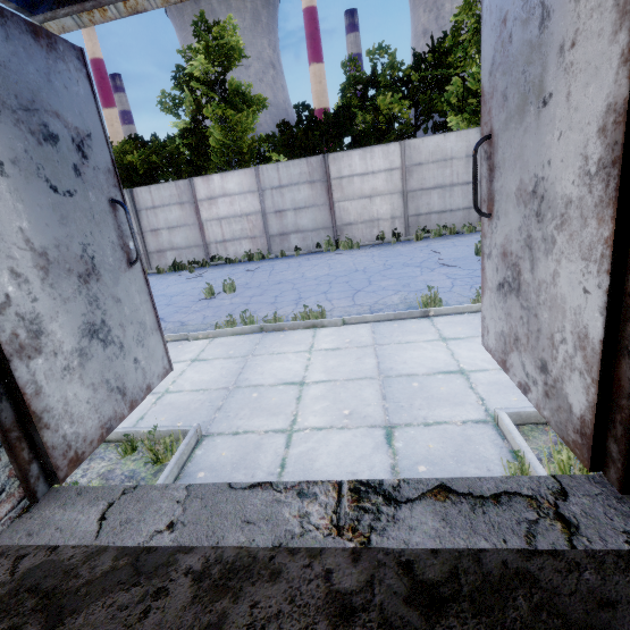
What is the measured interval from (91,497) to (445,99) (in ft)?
65.4

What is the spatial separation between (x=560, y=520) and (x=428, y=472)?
77.2 inches

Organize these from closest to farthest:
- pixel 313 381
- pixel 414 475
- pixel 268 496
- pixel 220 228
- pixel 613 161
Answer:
pixel 613 161, pixel 268 496, pixel 414 475, pixel 313 381, pixel 220 228

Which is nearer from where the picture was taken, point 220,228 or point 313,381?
point 313,381

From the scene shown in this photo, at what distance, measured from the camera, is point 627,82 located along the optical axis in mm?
1012

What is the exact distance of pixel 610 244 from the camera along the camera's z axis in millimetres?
1152

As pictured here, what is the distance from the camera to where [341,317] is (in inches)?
278

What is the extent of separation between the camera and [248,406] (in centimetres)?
442

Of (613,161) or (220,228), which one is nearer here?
(613,161)

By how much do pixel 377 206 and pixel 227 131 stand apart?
24.3ft

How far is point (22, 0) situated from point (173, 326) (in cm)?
641

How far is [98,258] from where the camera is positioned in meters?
2.08

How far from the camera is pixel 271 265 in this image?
45.4 feet

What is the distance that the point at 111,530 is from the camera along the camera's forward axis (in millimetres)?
1408

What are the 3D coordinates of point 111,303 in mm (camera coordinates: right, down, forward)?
(-1244, -70, 2165)

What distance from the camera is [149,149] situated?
17.1 metres

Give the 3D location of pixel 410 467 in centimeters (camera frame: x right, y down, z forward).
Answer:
(81, 130, 317)

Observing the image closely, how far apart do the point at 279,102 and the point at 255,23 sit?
48.3ft

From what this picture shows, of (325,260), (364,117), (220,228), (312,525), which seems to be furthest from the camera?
(364,117)

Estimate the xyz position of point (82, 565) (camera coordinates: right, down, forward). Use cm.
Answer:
(-83, 90, 128)

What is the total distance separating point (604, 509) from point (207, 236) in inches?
640

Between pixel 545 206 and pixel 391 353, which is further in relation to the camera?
pixel 391 353

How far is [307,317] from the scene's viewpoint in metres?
6.95
